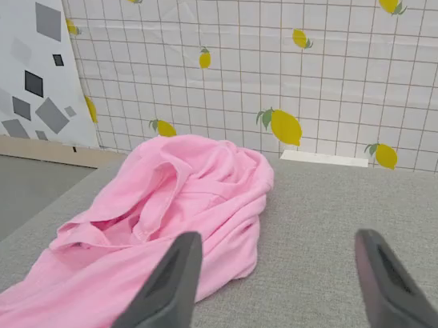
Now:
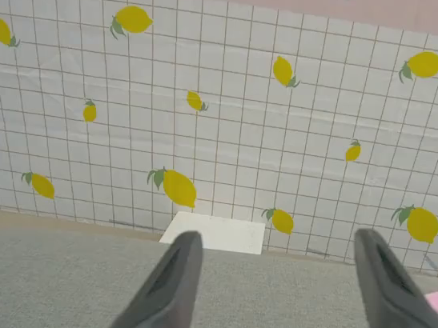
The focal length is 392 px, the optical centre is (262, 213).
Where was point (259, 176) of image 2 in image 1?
[362, 111]
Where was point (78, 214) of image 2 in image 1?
hidden
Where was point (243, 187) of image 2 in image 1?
[346, 123]
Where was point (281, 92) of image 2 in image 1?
[386, 21]
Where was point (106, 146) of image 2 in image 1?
[219, 90]
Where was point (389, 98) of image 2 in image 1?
out of view
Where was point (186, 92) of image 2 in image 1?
[292, 31]
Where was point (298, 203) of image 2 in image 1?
[402, 137]
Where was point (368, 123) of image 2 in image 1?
out of view
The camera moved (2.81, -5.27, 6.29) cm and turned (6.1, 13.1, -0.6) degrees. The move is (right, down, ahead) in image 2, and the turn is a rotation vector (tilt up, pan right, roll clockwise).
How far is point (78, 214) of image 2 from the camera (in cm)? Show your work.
Match in image 1: hidden, so can't triangulate
Estimated depth ≈ 97.3 cm
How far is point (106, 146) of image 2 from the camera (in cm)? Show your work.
Match in image 1: (219, 90)
Lens distortion: small
With the camera's turn undone = (219, 90) rotated by (-6.1, -13.1, 0.6) degrees = (128, 129)
Disparity in x = 128 - 106 = 22 px
Pixels from centre = 128 - 262 = -134 px
Depth = (focal length * move right - pixels from centre * move ahead) / disparity = (392 * 2.81 - (-134) * 6.29) / 22 = (1101.52 - (-842.86)) / 22 = 1944.38 / 22 = 88.4 cm
